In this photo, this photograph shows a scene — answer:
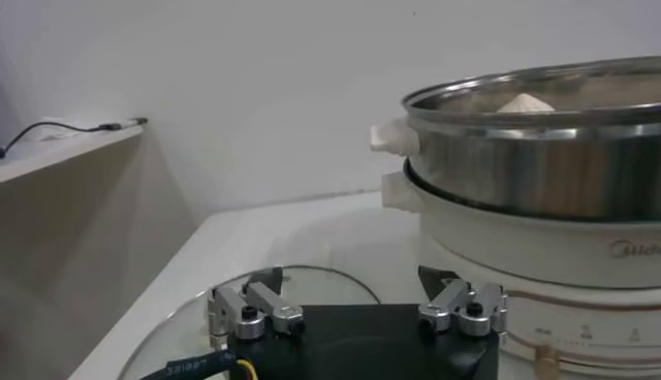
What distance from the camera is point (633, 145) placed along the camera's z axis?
194mm

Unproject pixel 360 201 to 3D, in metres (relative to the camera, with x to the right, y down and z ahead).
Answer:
(0.054, 0.017, 0.671)

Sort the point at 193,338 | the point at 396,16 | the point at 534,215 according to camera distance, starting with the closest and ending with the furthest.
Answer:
the point at 534,215 < the point at 193,338 < the point at 396,16

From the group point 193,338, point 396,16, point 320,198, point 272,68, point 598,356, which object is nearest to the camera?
point 598,356

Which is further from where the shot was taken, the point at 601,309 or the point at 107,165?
the point at 107,165

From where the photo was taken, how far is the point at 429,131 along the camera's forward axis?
0.285m

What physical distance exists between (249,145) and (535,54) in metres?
0.563

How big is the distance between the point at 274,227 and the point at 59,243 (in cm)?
58.2

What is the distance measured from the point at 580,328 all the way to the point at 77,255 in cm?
98.9

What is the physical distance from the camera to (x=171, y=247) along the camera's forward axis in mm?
796

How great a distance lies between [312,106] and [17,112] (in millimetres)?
618

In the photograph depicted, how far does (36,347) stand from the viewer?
94.3 centimetres

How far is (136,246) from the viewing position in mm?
801

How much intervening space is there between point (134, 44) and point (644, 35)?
91.7 cm

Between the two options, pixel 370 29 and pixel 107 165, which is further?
pixel 107 165

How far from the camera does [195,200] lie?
74.9 centimetres

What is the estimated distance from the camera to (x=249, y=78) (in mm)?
648

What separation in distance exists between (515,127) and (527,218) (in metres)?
0.064

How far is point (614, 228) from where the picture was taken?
0.691 feet

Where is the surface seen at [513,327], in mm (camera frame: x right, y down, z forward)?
(149, 111, 278)

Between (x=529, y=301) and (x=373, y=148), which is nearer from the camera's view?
(x=529, y=301)

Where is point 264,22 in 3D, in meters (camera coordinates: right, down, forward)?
(-0.124, -0.308, 0.609)

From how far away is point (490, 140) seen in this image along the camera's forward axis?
0.234m
